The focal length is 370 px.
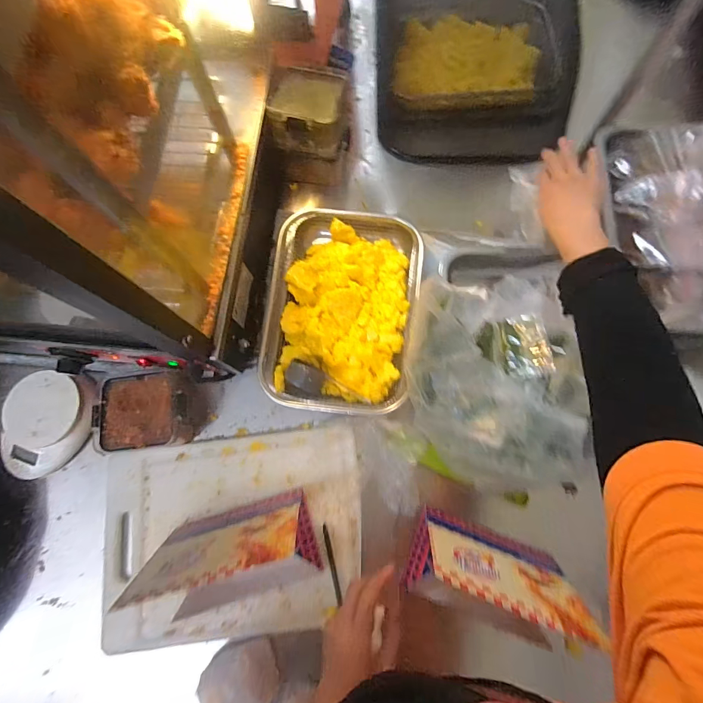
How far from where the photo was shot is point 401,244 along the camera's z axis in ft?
1.906

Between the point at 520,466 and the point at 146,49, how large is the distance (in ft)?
1.757

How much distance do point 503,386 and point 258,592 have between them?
0.405 metres

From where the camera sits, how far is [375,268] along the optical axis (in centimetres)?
56.3

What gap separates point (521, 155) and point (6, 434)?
1024 mm

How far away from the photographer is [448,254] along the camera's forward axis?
57.4cm

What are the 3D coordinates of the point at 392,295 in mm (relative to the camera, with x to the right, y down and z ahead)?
(61, -82, 546)

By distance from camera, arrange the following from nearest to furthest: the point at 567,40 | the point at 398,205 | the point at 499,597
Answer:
1. the point at 499,597
2. the point at 567,40
3. the point at 398,205

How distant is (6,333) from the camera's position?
0.530 meters

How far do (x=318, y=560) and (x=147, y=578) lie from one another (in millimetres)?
200

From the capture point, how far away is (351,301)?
54.8cm

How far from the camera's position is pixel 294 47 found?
63.4 cm

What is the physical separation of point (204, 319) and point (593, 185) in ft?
1.600

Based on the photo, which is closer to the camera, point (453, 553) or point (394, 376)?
point (453, 553)

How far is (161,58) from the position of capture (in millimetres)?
312

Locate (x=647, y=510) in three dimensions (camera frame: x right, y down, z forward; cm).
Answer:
(18.6, 10.0, 23.4)

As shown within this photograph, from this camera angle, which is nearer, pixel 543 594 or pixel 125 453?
pixel 543 594

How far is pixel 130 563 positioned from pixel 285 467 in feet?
0.771

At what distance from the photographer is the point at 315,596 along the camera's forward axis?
47.6 cm

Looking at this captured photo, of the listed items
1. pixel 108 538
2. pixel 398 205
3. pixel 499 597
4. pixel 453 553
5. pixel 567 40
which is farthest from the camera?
pixel 398 205

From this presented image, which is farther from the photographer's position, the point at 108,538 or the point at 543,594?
the point at 108,538

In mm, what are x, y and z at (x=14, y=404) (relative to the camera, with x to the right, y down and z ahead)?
(-473, 75, 522)

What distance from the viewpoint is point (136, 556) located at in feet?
1.625
